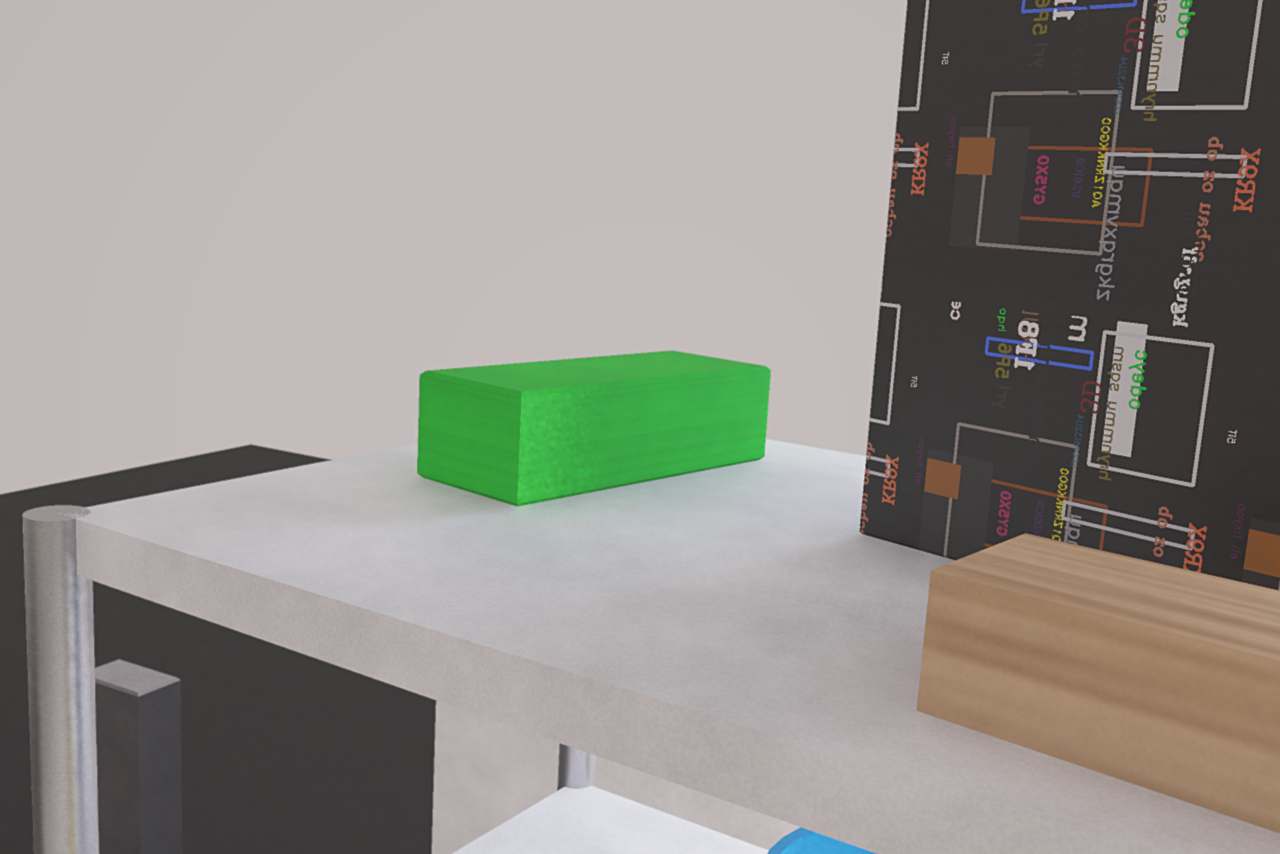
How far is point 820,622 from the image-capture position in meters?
0.26

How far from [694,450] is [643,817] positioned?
180 millimetres

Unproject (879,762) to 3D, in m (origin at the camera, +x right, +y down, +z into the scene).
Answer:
(0.037, 0.052, 0.199)

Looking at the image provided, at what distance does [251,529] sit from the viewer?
306 millimetres

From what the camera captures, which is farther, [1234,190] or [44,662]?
[44,662]

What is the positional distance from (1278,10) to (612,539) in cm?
18.3

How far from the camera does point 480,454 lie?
34.8cm

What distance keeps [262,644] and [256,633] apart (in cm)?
373.7

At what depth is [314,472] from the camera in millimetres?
367

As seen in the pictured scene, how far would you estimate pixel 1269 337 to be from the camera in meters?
0.26

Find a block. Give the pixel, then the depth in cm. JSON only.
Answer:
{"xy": [588, 423], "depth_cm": 35.5}

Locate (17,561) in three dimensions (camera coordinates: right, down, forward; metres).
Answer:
(-2.165, 0.468, 4.455)

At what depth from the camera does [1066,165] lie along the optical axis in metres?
0.28

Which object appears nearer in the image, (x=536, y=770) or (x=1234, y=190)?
(x=1234, y=190)

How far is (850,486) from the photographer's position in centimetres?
38.9

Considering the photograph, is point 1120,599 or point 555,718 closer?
point 1120,599

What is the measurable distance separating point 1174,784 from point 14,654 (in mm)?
3949

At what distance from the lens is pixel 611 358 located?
1.345ft
